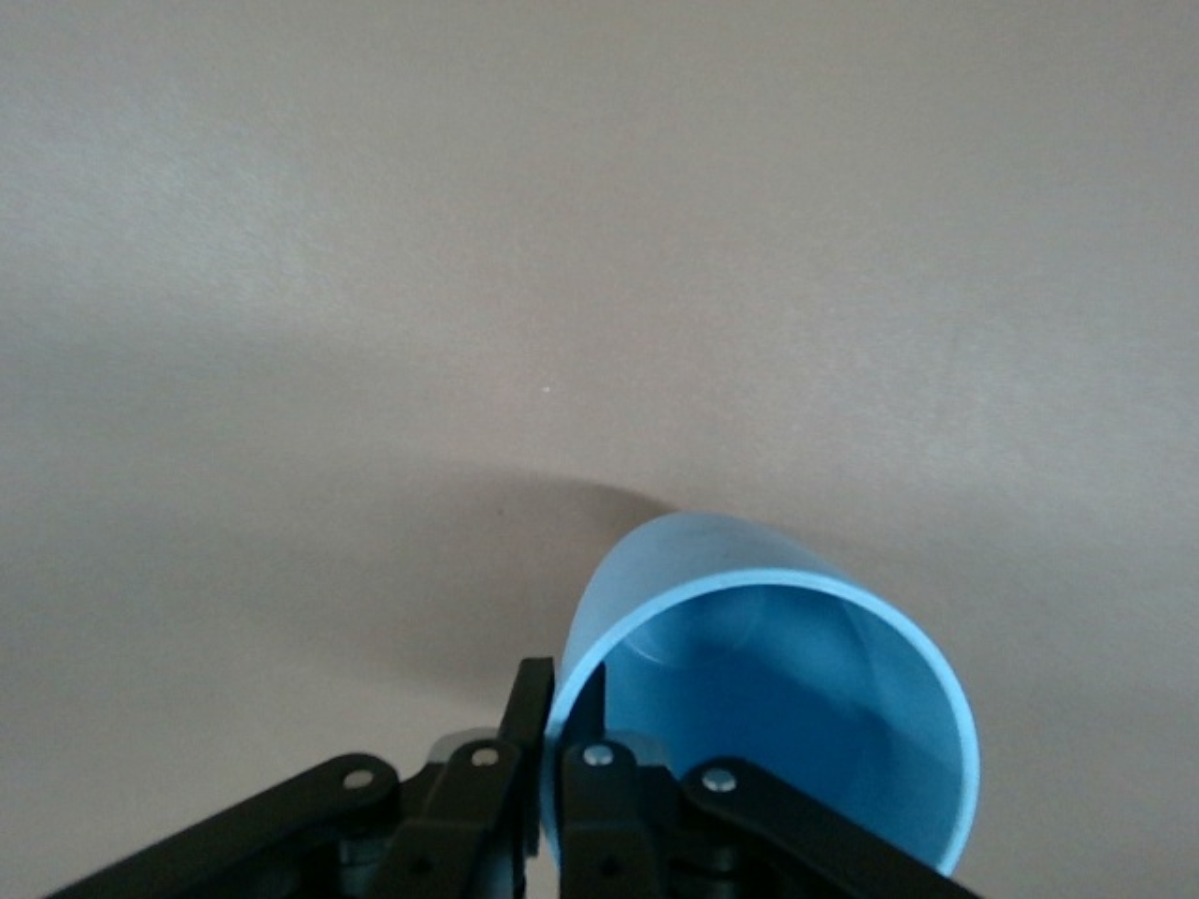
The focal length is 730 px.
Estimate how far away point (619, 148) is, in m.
0.226
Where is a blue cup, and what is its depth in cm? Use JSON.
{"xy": [769, 693], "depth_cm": 19.5}
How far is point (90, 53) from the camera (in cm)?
21.8
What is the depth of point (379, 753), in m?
0.243
